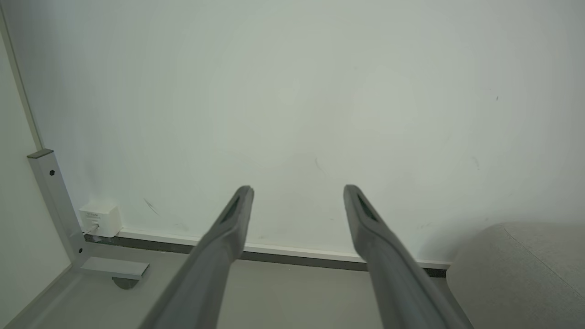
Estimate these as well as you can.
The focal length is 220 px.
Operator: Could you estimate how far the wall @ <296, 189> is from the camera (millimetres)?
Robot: 633 millimetres
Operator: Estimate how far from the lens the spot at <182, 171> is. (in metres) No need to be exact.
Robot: 0.61 metres
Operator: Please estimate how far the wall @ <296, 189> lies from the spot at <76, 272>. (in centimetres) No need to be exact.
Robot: 62 centimetres
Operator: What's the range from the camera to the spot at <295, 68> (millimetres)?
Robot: 499 millimetres
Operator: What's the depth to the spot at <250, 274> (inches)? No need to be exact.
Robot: 28 inches
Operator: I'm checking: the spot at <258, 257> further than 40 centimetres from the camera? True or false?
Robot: true
